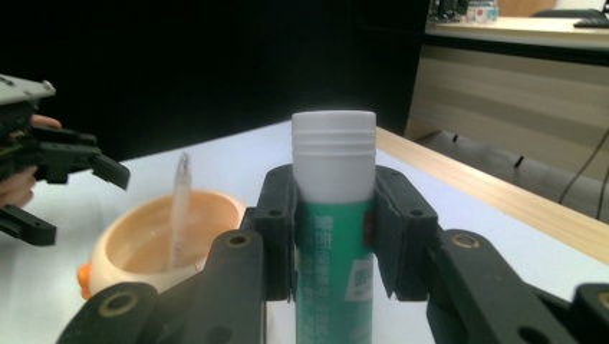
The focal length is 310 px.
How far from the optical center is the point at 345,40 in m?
1.13

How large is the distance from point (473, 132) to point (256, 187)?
1.42 metres

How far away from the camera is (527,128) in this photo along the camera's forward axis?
1.28 metres

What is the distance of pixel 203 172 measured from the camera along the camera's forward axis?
1.478 ft

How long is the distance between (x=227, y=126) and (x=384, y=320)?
83.0cm

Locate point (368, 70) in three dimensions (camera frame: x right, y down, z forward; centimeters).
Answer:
(27.0, -42.3, 130.9)

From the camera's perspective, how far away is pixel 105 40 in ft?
2.39

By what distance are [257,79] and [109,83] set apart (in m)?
0.41

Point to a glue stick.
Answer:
(333,215)

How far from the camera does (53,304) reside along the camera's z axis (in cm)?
26.1

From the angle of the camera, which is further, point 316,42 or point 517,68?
point 517,68

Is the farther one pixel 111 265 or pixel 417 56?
pixel 417 56

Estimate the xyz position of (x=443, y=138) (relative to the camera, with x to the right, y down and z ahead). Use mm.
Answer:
(901, -215, 2017)

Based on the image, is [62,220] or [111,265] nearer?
[111,265]

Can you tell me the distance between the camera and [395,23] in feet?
3.92

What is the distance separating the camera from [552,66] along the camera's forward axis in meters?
1.17

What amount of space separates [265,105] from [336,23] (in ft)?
1.29

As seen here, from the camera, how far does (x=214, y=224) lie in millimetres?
234
